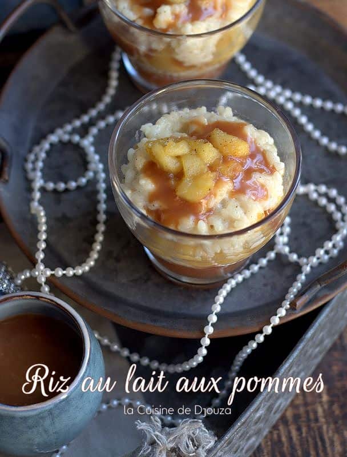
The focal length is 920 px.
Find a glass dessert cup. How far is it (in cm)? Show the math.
Pixel: (190, 246)
Endpoints: (194, 284), (211, 80)
Size in pixels = sqrt((211 - 194)**2 + (284 - 80)**2) = 205 px
Real size ~ 9.8 cm
Depth = focal length * real size / size in pixels = 920 * 9.8 / 205 = 44.0 cm
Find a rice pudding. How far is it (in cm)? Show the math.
Pixel: (205, 173)
Endpoints: (124, 164), (282, 181)
Size in pixels = sqrt((282 - 124)**2 + (181 - 164)**2) = 159 px
Real size ~ 7.3 cm
Depth = focal length * real size / size in pixels = 920 * 7.3 / 159 = 42.2 cm
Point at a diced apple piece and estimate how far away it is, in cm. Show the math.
Pixel: (229, 144)
Endpoints: (209, 134), (249, 153)
Size in pixels = sqrt((249 - 209)**2 + (153 - 134)**2) = 44 px
Real size ~ 2.0 cm
Depth = focal length * real size / size in pixels = 920 * 2.0 / 44 = 41.8 cm
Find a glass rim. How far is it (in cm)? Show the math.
Pixel: (216, 84)
Endpoints: (108, 158), (300, 158)
Size in pixels = 300 - 108 = 192 px
Real size ~ 9.0 cm
Depth = focal length * real size / size in pixels = 920 * 9.0 / 192 = 43.1 cm
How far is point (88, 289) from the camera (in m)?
0.455
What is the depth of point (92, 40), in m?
0.531
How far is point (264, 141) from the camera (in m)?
0.436
